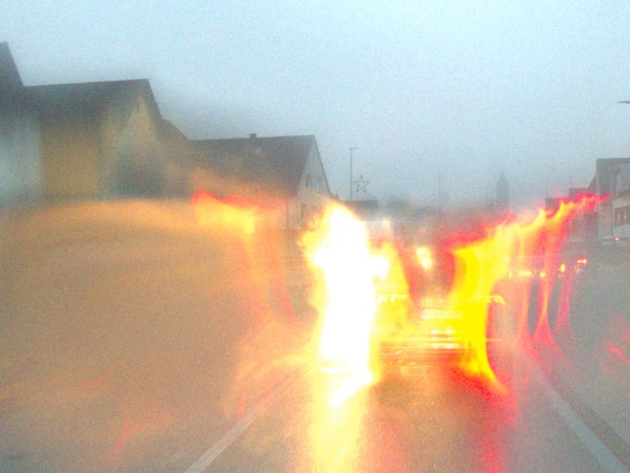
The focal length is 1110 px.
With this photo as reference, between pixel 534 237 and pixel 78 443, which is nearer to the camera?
pixel 78 443

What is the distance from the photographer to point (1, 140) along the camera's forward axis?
5973 cm

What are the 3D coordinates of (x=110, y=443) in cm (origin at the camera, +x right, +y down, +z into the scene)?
(-178, 171, 978)

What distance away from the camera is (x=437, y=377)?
508 inches

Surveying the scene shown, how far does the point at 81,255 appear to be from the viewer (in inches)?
2662

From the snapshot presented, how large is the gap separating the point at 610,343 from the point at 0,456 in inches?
462

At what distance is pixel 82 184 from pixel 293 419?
5862cm

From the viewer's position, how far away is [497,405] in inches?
485

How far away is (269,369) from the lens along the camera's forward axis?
16.3 meters

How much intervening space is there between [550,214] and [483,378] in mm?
10567

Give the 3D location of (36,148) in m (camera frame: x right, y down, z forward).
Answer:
(-15.31, -4.60, 62.35)

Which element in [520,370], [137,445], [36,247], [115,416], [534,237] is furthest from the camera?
[36,247]

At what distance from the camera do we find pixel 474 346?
42.3 feet

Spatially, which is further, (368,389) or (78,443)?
(368,389)

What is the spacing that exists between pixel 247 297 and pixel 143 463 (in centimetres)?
2166

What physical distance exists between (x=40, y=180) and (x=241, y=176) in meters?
11.1

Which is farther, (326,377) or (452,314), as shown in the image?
(326,377)

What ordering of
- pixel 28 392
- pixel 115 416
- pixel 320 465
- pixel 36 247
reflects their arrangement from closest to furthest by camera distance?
pixel 320 465 → pixel 115 416 → pixel 28 392 → pixel 36 247

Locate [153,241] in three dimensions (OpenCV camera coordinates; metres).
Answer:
(-8.34, 0.24, 58.28)

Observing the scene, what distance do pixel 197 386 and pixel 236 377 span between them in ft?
2.45

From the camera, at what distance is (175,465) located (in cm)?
855

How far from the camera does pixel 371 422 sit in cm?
1056

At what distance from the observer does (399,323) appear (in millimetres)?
13060
